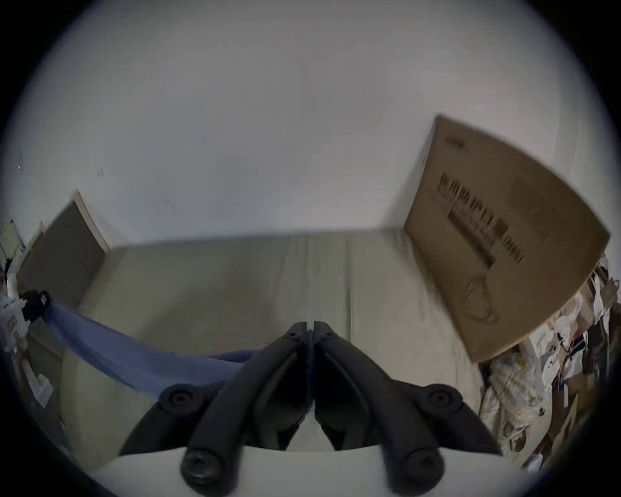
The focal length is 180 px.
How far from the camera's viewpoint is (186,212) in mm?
565

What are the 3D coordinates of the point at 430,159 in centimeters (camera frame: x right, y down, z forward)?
(41.6, -31.2, 50.0)

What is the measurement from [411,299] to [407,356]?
0.564 feet

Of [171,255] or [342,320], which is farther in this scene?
[171,255]

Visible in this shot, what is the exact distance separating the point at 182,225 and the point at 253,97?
0.52 metres

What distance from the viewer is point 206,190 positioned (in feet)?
1.72

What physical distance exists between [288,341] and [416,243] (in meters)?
0.70

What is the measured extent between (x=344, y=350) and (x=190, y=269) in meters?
0.60

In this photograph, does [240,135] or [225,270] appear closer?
[240,135]

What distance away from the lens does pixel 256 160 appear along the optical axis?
0.48m

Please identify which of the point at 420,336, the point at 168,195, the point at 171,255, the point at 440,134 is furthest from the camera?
the point at 171,255

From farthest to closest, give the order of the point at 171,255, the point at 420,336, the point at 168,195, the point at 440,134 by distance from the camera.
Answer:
the point at 171,255, the point at 168,195, the point at 440,134, the point at 420,336

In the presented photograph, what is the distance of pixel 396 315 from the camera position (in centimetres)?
43.0

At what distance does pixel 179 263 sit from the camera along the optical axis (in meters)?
0.53

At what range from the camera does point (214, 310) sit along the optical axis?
42.5 cm

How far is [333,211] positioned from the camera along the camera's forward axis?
64.3 cm

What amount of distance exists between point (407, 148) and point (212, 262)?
74.0 cm

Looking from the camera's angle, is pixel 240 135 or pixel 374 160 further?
pixel 374 160

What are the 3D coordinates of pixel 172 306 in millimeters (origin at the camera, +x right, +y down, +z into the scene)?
(-393, 165, 414)

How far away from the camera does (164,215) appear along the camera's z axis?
554mm

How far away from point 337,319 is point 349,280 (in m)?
0.13

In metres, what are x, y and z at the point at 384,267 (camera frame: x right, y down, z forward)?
(0.235, 0.060, 0.552)

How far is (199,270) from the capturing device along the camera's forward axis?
1.688ft
